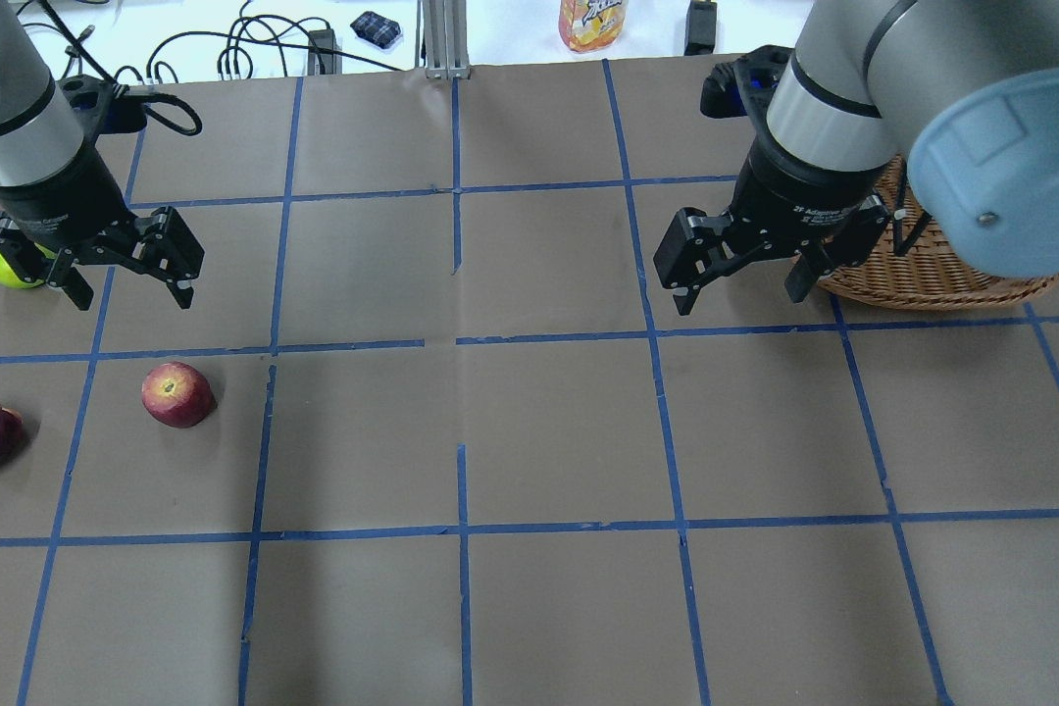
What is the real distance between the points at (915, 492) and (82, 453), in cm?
98.3
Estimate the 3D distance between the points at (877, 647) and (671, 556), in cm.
22.1
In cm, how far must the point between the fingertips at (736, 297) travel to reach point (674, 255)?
10.6
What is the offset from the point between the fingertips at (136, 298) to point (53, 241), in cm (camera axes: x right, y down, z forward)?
-0.6, -3.1, -12.1
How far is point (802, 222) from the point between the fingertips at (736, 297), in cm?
13.7
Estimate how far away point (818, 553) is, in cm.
75.4
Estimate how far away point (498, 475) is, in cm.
80.9
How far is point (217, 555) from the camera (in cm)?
79.2
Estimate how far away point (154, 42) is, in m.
1.223
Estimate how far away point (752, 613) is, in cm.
73.5
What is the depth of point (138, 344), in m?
0.907
